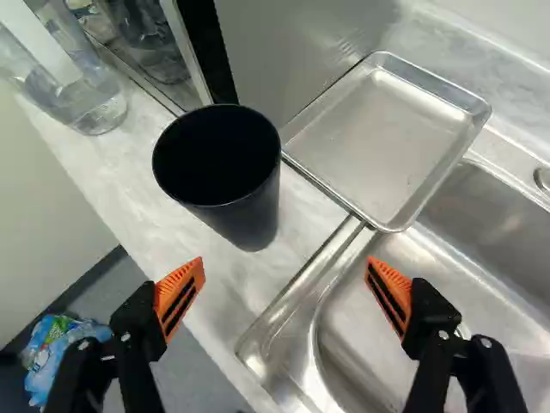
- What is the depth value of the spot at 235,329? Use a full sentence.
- The z-distance from the camera to the spot at 235,329 is 24.7 centimetres.
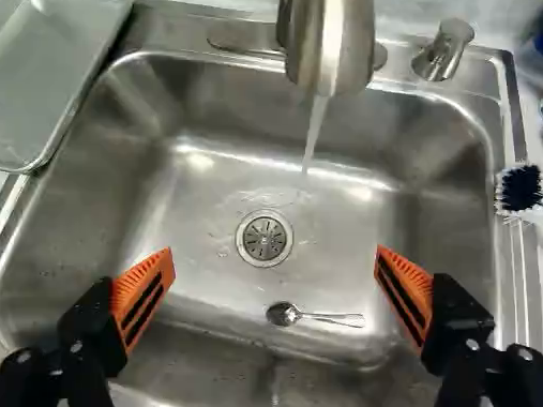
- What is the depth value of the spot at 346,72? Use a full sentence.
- The z-distance from the camera to the spot at 346,72 is 13.8 centimetres.
